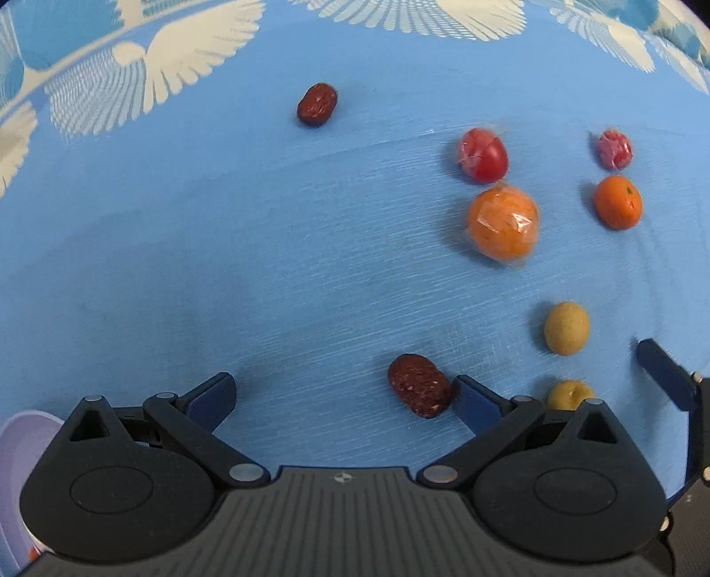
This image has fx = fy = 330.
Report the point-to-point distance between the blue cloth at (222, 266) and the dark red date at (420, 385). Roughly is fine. 11 cm
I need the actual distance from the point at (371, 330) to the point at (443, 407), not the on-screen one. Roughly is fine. 5 cm
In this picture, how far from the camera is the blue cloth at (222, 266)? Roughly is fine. 16 cm
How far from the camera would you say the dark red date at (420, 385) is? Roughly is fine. 13 cm
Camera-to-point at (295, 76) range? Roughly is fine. 20 cm
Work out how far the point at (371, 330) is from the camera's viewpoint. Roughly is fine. 15 cm
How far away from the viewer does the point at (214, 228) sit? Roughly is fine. 17 cm
